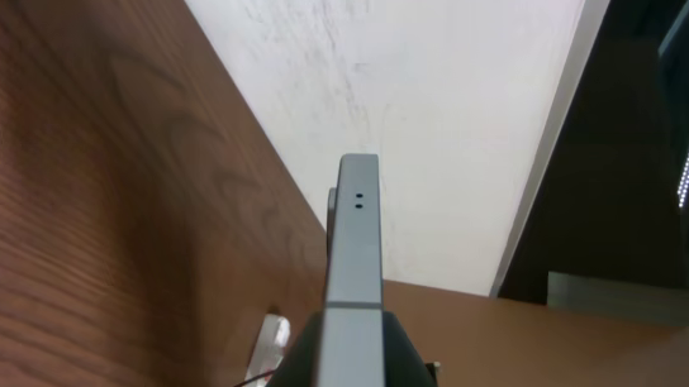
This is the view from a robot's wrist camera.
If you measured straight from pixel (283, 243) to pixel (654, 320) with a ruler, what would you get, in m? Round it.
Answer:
0.82 meters.
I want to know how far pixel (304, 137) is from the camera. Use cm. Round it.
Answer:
57 centimeters.
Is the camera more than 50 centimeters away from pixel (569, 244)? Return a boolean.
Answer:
True
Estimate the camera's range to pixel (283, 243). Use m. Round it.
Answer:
0.69 meters.
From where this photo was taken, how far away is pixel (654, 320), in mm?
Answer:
880 millimeters.
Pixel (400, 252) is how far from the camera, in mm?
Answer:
886 millimeters.
